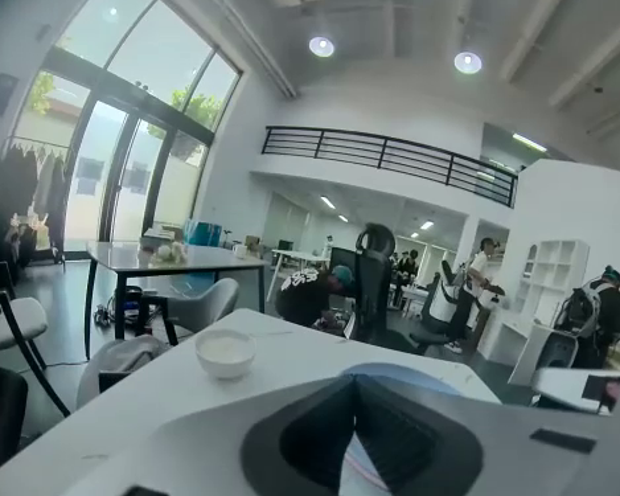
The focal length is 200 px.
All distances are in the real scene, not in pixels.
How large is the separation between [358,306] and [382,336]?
310 mm

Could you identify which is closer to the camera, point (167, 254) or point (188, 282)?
point (167, 254)

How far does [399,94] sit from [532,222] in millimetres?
4198

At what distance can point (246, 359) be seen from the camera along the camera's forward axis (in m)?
0.271

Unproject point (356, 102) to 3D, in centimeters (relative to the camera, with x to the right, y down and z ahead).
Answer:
(101.1, -373.4, 450.4)

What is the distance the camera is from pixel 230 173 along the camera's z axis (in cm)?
470.2

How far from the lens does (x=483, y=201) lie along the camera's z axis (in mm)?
3152

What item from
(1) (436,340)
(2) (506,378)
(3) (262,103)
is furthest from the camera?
(3) (262,103)

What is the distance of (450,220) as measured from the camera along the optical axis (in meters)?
4.415

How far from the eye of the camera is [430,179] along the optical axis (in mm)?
3747

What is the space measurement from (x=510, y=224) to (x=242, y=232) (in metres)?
6.505

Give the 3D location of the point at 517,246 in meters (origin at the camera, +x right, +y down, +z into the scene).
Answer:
(3.713, -0.174, 2.457)

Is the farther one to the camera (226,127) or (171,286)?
(226,127)

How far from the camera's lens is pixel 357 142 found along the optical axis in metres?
4.366

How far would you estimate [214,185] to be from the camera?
4391mm

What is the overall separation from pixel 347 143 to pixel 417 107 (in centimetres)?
194.9

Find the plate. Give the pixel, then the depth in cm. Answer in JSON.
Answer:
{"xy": [418, 377], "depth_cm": 29.4}

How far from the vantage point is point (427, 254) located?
727.8 centimetres
